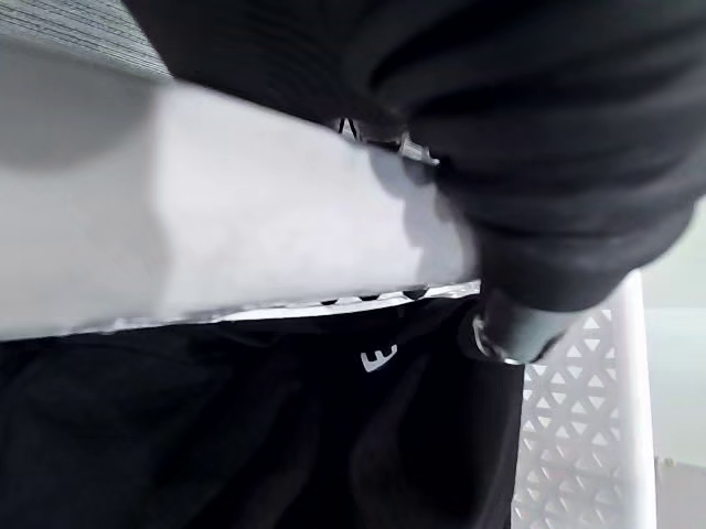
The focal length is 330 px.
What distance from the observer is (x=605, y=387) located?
0.458 ft

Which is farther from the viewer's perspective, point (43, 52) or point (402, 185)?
point (402, 185)

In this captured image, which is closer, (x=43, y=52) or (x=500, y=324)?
(x=43, y=52)

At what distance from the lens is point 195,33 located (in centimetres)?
5.6

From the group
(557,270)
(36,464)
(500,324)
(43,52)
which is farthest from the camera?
(36,464)

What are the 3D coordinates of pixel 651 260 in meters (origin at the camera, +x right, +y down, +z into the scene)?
(0.056, -0.003, 0.064)

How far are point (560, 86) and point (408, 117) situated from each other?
0.076 feet

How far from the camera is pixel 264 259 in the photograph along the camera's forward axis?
0.055 metres

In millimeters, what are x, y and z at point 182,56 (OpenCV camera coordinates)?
(-33, -40, 61)

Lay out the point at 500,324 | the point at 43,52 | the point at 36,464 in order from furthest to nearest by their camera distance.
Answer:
1. the point at 36,464
2. the point at 500,324
3. the point at 43,52

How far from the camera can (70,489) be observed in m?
0.125

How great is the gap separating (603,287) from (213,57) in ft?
0.275

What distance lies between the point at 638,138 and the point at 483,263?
33mm

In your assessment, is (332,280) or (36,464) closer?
(332,280)

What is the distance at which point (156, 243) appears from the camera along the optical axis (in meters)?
0.047

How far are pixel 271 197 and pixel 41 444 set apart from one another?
0.491 ft

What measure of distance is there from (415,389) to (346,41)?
121 mm

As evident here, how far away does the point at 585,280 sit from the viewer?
0.061 meters

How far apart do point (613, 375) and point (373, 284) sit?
0.417 feet

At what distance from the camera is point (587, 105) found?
0.039 meters

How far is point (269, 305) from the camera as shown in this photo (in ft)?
0.197

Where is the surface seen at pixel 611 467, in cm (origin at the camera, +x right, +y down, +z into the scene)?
(10.5, 8.1, 13.9)

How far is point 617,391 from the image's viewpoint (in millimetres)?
137
